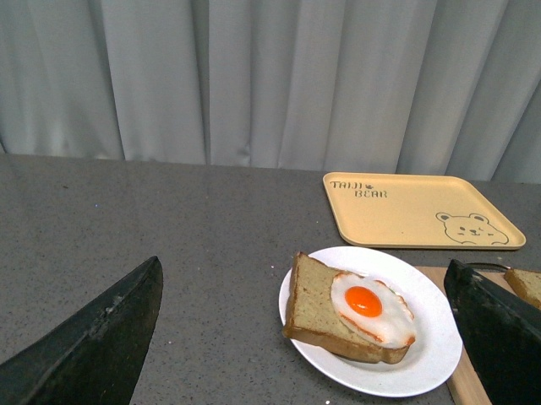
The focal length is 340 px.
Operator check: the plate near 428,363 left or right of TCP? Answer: Right.
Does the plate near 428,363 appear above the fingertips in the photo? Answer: No.
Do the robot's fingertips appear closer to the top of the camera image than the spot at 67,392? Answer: Yes.
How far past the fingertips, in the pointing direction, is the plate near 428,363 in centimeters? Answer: 13.8 cm.
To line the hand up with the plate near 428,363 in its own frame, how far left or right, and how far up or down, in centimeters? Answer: 15.3 cm to the right, 24.3 cm down.
